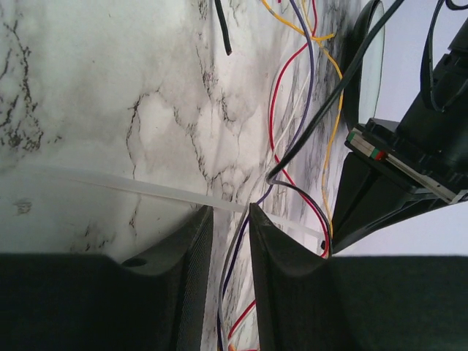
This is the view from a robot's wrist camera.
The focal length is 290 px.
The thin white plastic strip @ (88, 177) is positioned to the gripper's left.
